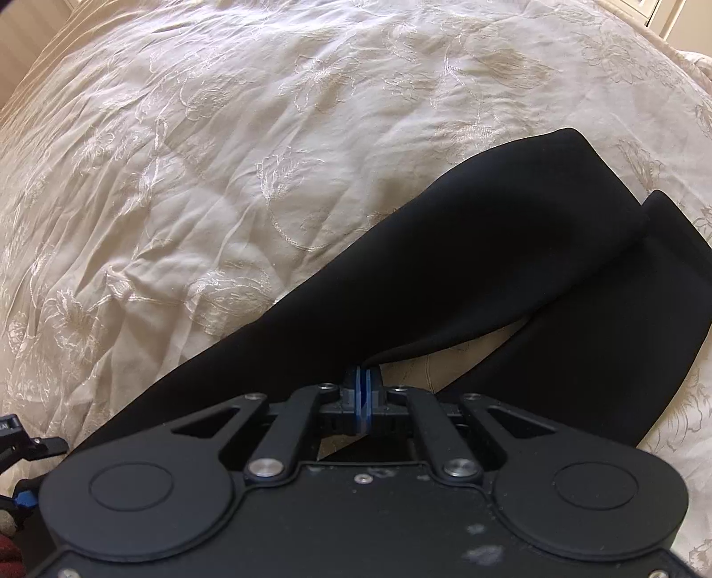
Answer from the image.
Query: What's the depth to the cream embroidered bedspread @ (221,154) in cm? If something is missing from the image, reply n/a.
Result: 19.8 cm
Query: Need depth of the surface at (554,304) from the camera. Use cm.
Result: 13.5 cm
